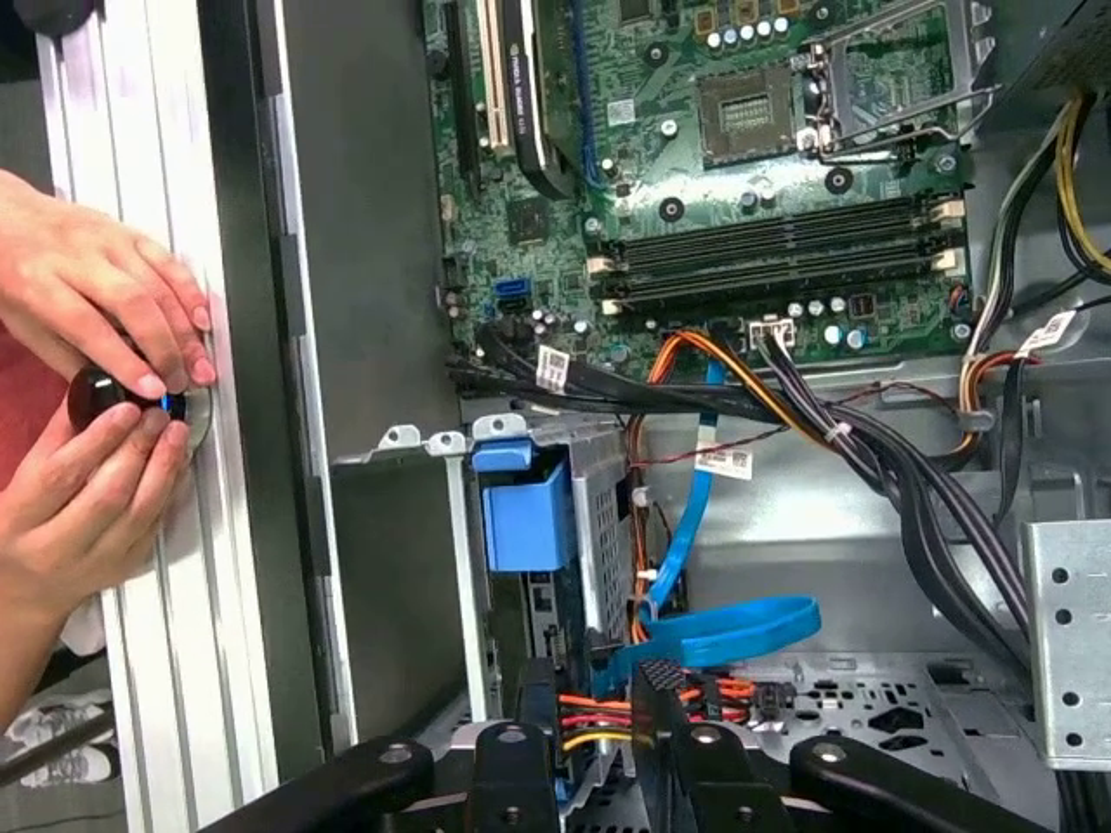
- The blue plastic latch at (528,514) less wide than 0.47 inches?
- No
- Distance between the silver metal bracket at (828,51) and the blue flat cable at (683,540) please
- About 8.9 inches
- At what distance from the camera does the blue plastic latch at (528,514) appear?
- About 8.2 inches
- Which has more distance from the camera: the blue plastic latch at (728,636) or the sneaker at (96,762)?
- The sneaker
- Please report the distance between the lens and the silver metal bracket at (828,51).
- About 12.0 inches
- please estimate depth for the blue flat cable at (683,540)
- About 11.2 inches
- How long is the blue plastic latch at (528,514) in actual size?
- About 1.6 inches
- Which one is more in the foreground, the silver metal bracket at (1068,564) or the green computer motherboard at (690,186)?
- The silver metal bracket
